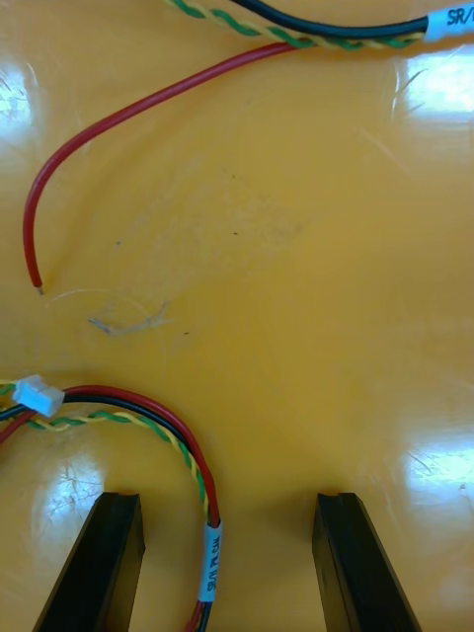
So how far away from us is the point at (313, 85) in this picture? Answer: 7.7 cm
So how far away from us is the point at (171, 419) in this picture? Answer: 9.4 cm
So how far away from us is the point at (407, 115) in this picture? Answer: 7.9 cm
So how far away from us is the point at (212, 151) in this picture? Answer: 8.0 cm
